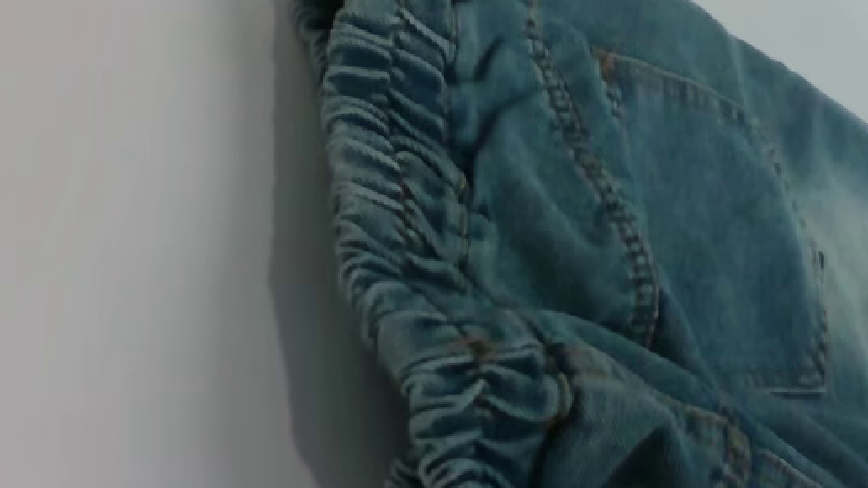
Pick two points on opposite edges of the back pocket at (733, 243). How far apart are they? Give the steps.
Actual span: about 12.4 cm
Edges: (686, 79), (775, 391)
Apparent span = sqrt((775 - 686)^2 + (391 - 79)^2) = 324 px
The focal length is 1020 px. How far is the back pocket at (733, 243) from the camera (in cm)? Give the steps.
Depth = focal length * actual span / apparent span = 1020 * 12.4 / 324 = 39.0 cm
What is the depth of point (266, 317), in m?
0.244
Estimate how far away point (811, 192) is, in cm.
45.4
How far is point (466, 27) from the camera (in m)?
0.304
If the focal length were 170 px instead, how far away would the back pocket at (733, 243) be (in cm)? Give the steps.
Depth = focal length * actual span / apparent span = 170 * 12.4 / 324 = 6.5 cm
